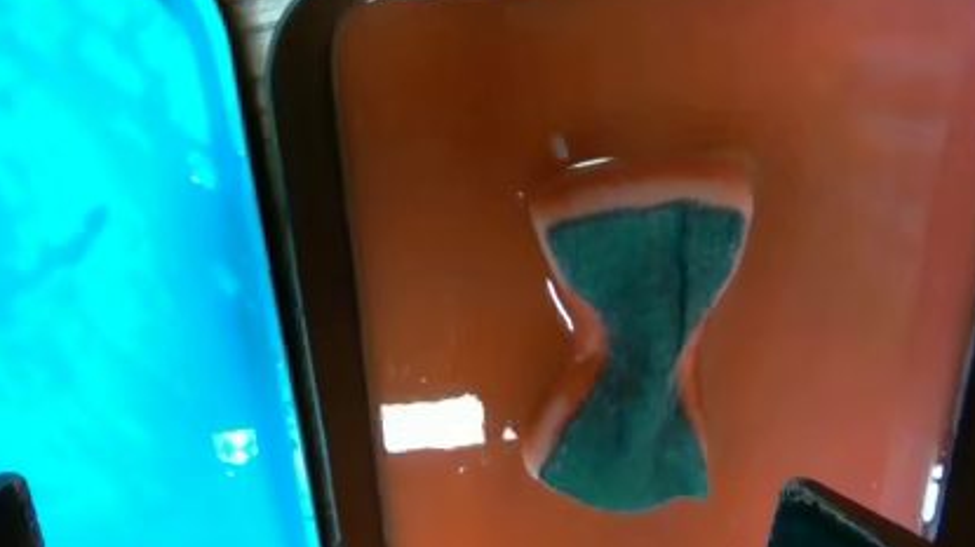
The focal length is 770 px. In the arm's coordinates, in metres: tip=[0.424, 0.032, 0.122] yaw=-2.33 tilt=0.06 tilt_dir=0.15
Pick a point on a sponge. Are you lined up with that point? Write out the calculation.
Sponge: pixel (637, 226)
Where the gripper would land: (425, 197)
Error right in the image ≈ 0.051 m
Error up in the image ≈ 0.004 m
Image right, in the arm's axes = (cos(yaw), sin(yaw)) = (cos(-2.33), sin(-2.33)) = (-0.688, -0.725)
Image up, in the arm's axes = (-sin(yaw), cos(yaw)) = (0.725, -0.688)
Move = error right * image right + error up * image up = 0.051 * (-0.688, -0.725) + 0.004 * (0.725, -0.688) = (-0.032, -0.040) m
Target = tip + move = (0.424, 0.032) + (-0.032, -0.040) = (0.392, -0.008) m
Length of the move = sqrt((-0.032)^2 + (-0.040)^2) = 0.051 m
Lined up (within 0.02 m)? 0.051 >= 0.02, so no
